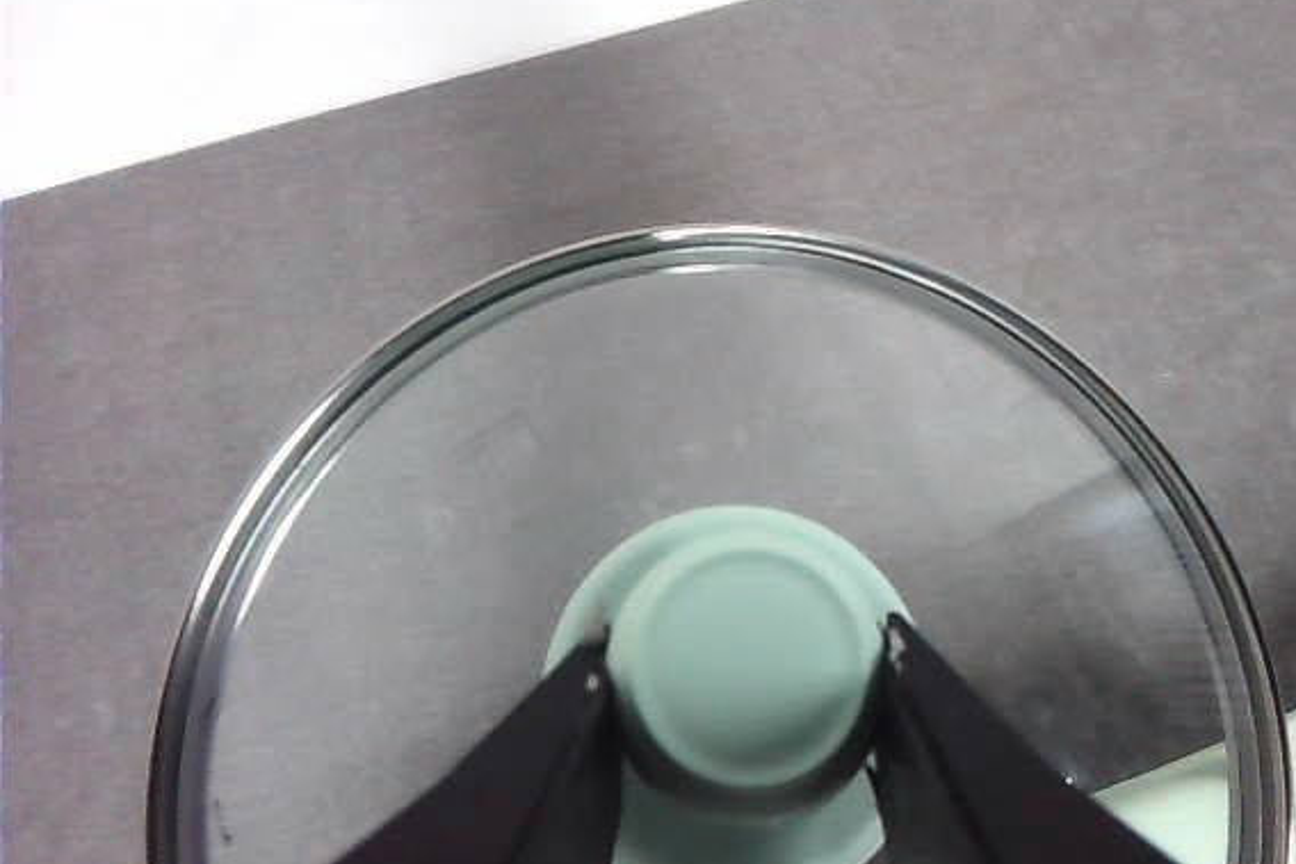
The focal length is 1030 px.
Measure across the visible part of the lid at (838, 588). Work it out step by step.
True size: about 15.4 cm
Edge pixels: (199, 588), (1240, 588)
Size in pixels = 1240 - 199 = 1041 px
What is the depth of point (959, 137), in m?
0.466
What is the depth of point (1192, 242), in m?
0.444
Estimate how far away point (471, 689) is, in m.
0.368
